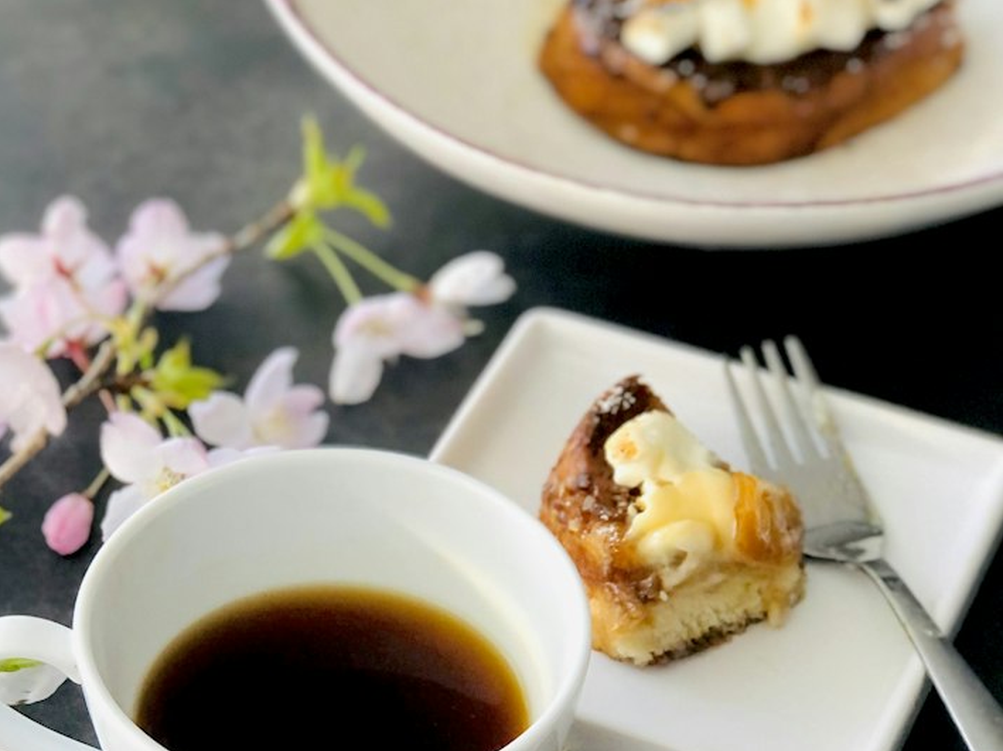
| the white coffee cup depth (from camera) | 0.518 m |
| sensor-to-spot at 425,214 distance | 0.692 m |
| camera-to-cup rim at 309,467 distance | 0.512 m |
